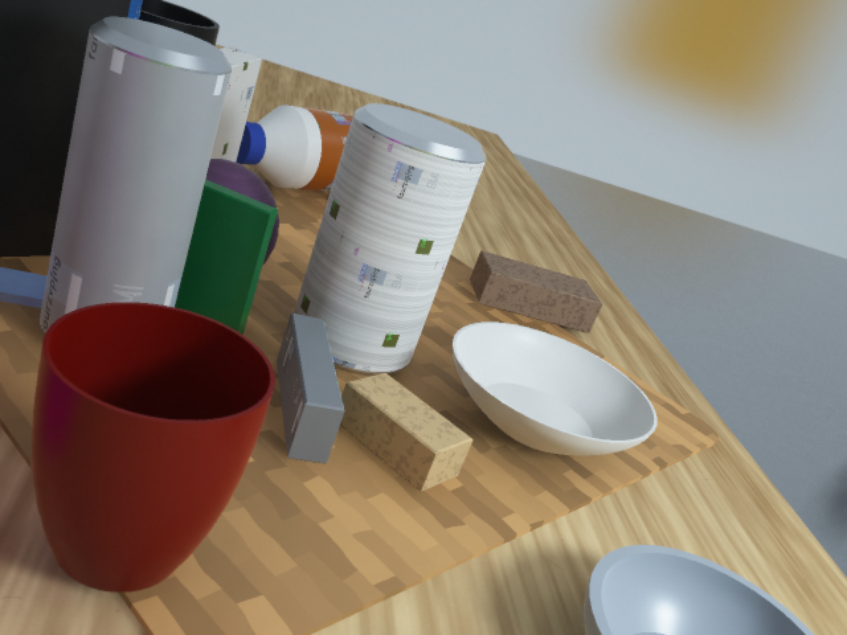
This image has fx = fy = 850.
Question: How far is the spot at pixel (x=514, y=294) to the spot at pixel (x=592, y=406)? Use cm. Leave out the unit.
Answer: 13.0

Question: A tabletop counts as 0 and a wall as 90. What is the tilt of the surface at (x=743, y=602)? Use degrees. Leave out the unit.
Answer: 75

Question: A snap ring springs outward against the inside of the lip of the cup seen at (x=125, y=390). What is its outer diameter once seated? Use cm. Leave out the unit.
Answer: 6.1

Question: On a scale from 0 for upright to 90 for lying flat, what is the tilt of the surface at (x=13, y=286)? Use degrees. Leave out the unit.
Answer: 89

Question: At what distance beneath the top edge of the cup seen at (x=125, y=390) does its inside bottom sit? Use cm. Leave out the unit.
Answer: 6.3

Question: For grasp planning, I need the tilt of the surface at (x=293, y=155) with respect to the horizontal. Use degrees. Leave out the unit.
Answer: 85

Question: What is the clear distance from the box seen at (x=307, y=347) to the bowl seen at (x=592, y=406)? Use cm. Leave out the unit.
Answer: 6.4

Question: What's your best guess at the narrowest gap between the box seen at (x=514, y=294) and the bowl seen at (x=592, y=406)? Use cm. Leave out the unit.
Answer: 8.9

